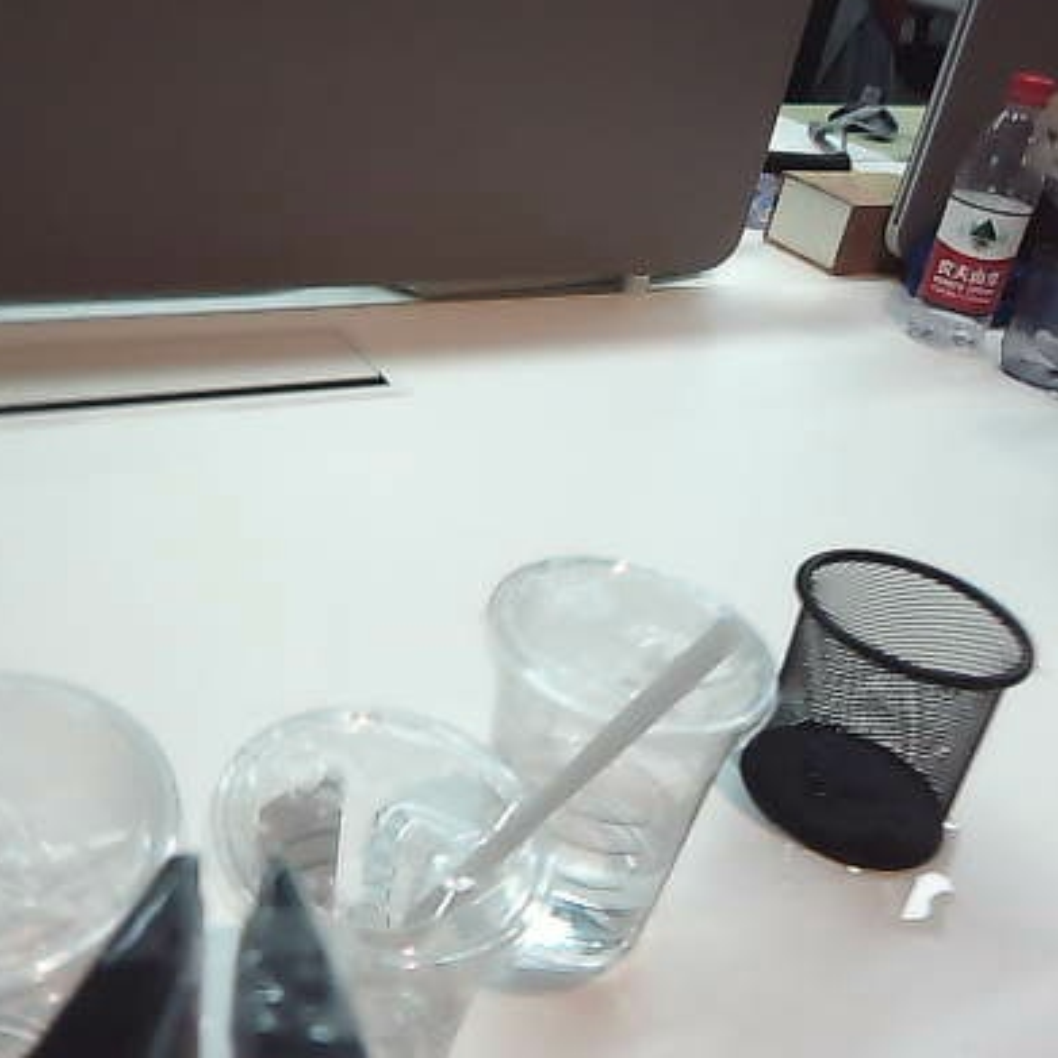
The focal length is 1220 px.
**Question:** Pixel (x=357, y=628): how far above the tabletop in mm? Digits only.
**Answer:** 0

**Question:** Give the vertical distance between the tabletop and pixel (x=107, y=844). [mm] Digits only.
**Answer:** 143

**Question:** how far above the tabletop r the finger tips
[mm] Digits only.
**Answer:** 280

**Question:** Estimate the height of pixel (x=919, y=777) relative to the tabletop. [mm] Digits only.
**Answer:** 46

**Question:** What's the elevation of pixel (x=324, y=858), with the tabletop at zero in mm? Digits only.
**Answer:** 103

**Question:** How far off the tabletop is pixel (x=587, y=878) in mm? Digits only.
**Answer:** 49

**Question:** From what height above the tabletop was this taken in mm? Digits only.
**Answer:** 357

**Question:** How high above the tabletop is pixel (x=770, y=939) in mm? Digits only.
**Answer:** 0

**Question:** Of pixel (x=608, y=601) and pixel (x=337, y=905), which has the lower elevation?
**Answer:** pixel (x=337, y=905)

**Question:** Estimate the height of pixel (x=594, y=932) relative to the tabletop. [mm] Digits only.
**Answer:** 23

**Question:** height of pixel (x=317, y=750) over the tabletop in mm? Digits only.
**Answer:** 107

